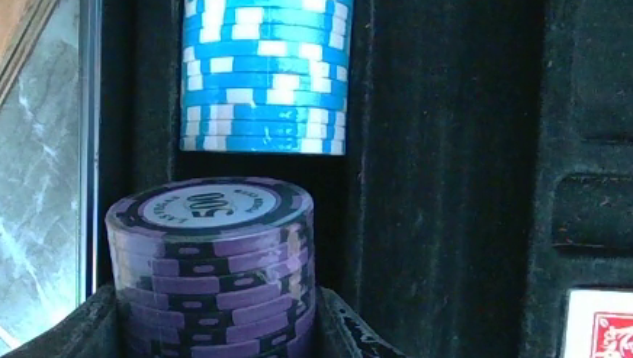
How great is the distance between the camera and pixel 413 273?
0.552 ft

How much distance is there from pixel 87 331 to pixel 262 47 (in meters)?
0.07

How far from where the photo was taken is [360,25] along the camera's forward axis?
0.16 m

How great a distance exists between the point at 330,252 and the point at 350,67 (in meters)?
0.05

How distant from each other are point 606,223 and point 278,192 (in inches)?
3.59

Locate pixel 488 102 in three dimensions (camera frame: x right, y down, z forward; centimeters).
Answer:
(4.3, -1.9, 16.5)

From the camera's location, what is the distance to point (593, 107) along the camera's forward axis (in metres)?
0.17

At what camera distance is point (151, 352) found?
112mm

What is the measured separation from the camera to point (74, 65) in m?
0.18

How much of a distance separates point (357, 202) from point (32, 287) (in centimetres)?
10.5

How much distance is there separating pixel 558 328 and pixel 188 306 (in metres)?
0.10

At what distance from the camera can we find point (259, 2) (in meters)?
0.13

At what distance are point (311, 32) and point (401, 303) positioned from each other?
7.6cm

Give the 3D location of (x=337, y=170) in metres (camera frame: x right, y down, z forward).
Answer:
(0.005, -0.002, 0.160)

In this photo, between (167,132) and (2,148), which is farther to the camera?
(2,148)

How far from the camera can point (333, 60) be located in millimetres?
142

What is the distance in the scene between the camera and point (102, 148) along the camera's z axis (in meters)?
0.14

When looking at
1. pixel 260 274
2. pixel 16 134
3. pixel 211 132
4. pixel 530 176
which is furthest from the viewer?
pixel 16 134

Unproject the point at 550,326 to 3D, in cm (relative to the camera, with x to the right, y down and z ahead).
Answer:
(5.7, 3.6, 15.6)

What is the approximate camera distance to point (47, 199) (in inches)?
7.23

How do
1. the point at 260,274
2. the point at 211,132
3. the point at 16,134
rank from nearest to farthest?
the point at 260,274 → the point at 211,132 → the point at 16,134

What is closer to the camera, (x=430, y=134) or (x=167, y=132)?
(x=167, y=132)
